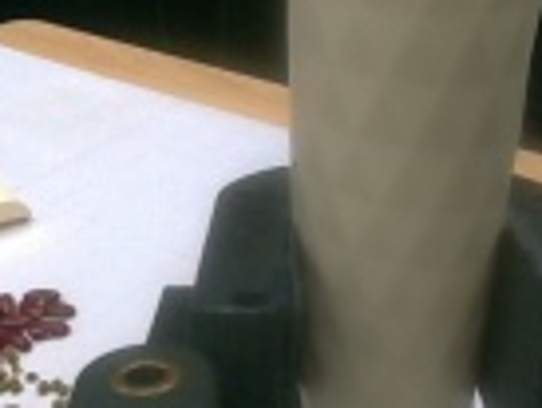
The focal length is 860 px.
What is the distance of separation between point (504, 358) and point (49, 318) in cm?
32.7

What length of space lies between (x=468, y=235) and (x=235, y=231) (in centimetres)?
2.4

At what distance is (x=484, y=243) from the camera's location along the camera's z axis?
0.08m

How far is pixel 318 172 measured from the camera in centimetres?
8.2

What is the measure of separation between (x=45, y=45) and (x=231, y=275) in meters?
0.71

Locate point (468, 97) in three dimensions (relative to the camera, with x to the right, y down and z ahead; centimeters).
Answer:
(1.7, -0.9, 7.4)

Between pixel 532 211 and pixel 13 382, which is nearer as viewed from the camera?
pixel 532 211

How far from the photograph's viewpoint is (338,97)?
77 mm

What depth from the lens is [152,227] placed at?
0.46 meters

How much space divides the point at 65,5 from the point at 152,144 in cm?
130.1

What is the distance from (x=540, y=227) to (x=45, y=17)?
1730 mm

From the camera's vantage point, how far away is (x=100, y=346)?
14.71 inches

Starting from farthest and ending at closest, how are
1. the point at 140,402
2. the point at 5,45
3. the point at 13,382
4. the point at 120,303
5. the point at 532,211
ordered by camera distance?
the point at 5,45 → the point at 120,303 → the point at 13,382 → the point at 532,211 → the point at 140,402

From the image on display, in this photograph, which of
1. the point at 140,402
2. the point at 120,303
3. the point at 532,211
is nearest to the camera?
the point at 140,402

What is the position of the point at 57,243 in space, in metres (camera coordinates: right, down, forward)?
(-0.108, 0.020, 0.443)

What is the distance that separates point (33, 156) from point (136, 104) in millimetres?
92

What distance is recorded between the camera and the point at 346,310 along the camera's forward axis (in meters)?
0.09

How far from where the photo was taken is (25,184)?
494mm

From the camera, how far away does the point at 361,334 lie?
0.09 meters

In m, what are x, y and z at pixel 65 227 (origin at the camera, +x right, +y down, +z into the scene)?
(-0.107, 0.013, 0.456)

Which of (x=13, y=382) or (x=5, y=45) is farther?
(x=5, y=45)

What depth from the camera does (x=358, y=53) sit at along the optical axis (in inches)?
2.89

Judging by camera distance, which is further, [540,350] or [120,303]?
[120,303]
